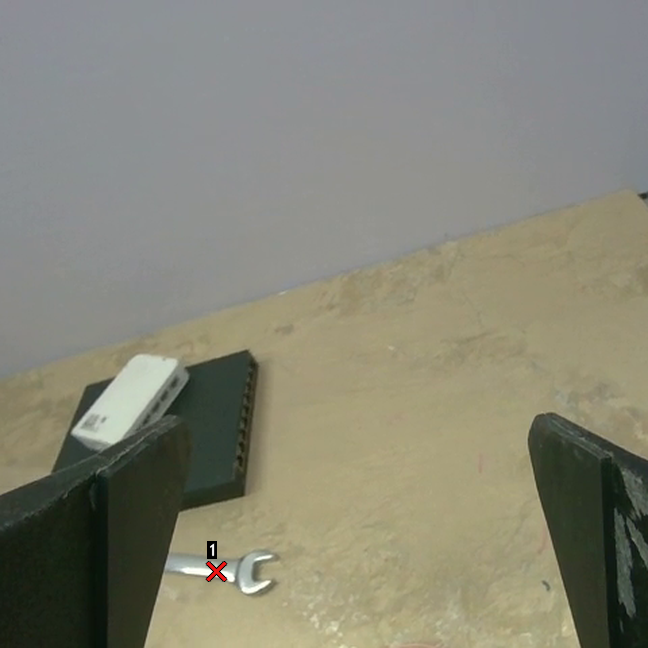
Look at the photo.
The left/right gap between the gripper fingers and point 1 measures 4.5 inches left.
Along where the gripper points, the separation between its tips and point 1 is 3.7 inches.
